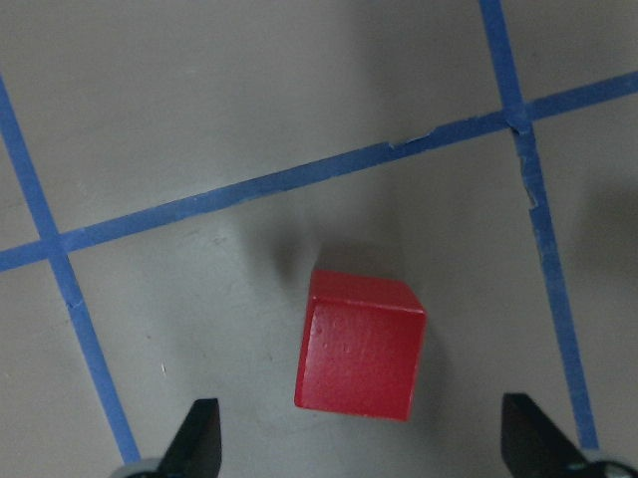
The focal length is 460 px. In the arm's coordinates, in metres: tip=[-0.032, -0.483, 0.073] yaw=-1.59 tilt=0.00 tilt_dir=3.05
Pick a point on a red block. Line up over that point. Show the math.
Red block: at (364, 331)
Going straight down, the gripper lands at: (352, 373)
Error right in the image ≈ 0.005 m
Error up in the image ≈ 0.018 m
Image right, in the arm's axes = (cos(yaw), sin(yaw)) = (cos(-1.59), sin(-1.59)) = (-0.019, -1.000)
Image up, in the arm's axes = (-sin(yaw), cos(yaw)) = (1.000, -0.019)
Move = error right * image right + error up * image up = 0.005 * (-0.019, -1.000) + 0.018 * (1.000, -0.019) = (0.018, -0.005) m
Goal = tip + move = (-0.032, -0.483) + (0.018, -0.005) = (-0.014, -0.488) m
Distance to move = sqrt(0.018^2 + (-0.005)^2) = 0.019 m
Lined up before moving (within 0.02 m)? 0.019 < 0.02, so yes
